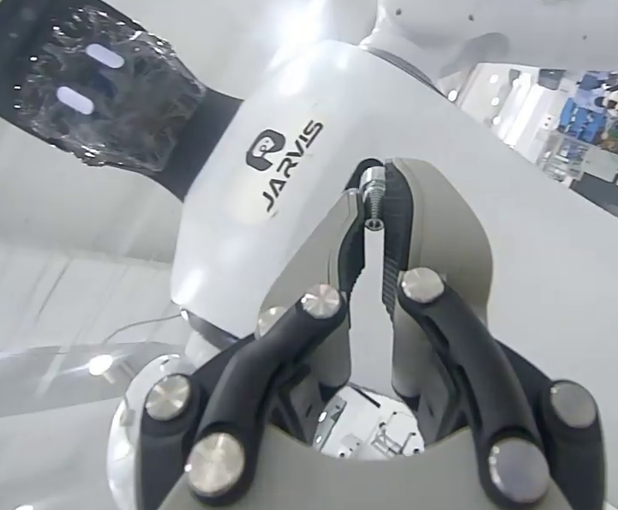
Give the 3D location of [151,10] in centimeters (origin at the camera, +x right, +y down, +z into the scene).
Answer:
(-135.9, -210.3, 340.0)

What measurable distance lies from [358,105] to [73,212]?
416.8 centimetres

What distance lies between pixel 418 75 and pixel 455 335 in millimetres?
336

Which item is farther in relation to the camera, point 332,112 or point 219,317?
point 219,317

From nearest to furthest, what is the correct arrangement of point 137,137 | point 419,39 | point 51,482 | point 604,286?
point 604,286 < point 419,39 < point 137,137 < point 51,482

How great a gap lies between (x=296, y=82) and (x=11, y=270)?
4220 millimetres

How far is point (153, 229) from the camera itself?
4.481 m

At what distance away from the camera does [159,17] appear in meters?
3.472

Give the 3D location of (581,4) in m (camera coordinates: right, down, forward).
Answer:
(0.269, -0.243, 0.338)

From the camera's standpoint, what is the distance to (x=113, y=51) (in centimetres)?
39.1

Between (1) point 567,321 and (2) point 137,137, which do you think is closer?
(1) point 567,321

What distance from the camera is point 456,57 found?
38.0cm

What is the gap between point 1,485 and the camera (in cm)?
499.0

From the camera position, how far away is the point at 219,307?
1.069 feet

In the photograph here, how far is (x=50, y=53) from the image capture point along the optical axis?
1.269 feet

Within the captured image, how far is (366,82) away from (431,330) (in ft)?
0.836

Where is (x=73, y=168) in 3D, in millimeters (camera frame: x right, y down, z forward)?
(-1969, -735, 3600)

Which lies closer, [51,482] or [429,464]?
[429,464]

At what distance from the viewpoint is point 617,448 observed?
0.905 ft

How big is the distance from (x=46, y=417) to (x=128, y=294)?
5.216 feet

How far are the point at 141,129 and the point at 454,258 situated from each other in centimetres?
38.8

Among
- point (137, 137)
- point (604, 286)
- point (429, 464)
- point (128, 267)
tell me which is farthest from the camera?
point (128, 267)

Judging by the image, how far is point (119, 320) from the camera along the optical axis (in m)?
4.836
